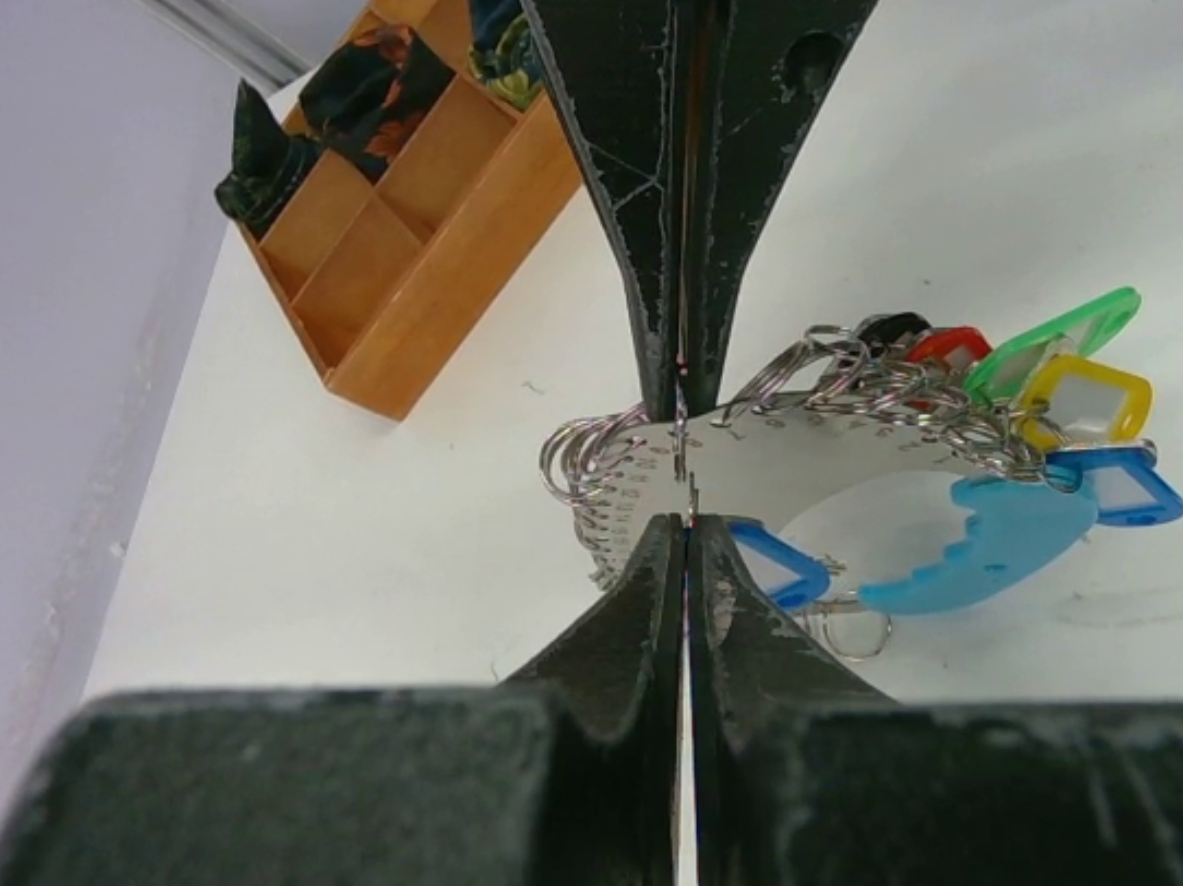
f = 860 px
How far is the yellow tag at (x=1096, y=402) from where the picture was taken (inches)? 7.0 in.
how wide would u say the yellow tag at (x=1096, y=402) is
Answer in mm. 17 mm.
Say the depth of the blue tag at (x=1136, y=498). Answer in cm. 18.5 cm.
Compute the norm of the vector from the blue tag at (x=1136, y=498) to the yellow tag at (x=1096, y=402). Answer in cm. 2.6 cm.
